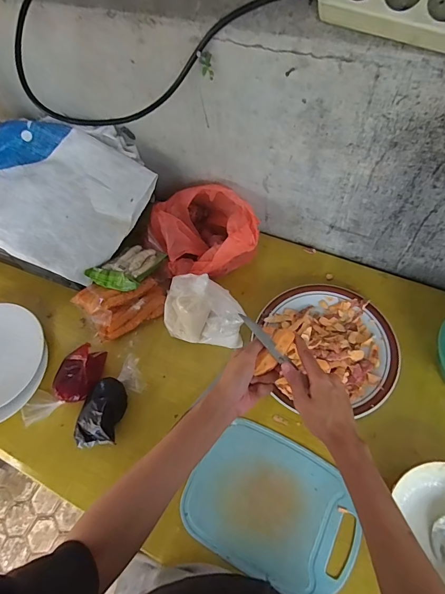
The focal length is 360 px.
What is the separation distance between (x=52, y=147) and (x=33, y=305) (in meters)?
0.32

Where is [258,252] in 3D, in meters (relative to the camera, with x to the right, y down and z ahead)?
(0.076, -0.096, 0.774)

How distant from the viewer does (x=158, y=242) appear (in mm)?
720

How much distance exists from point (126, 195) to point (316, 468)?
0.58m

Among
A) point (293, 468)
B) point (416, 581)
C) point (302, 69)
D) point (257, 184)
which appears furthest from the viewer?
point (257, 184)

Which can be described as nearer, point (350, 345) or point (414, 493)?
point (414, 493)

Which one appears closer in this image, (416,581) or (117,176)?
(416,581)

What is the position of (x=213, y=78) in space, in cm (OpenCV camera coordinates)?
(-1.3, -32.3, 53.3)

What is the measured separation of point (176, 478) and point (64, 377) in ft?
1.05

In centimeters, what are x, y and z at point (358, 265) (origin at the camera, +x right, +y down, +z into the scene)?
(28.1, -6.6, 74.6)

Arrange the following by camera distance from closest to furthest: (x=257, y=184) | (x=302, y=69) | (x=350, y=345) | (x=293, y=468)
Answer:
(x=302, y=69)
(x=293, y=468)
(x=350, y=345)
(x=257, y=184)

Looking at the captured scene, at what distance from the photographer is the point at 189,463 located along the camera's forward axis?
40.2 centimetres

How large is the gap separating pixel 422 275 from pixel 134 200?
58.0 centimetres

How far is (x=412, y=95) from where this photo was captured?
44.5cm

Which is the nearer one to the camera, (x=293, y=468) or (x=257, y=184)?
(x=293, y=468)

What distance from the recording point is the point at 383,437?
1.912 ft

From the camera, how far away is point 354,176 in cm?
58.3

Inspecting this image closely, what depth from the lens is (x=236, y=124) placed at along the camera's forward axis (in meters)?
0.59

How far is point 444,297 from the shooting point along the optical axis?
68.3cm

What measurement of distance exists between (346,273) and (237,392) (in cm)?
40.3

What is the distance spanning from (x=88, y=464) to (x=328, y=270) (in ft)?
1.83

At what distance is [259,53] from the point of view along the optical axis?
0.48 metres

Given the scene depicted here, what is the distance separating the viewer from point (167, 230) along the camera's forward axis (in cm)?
69.7
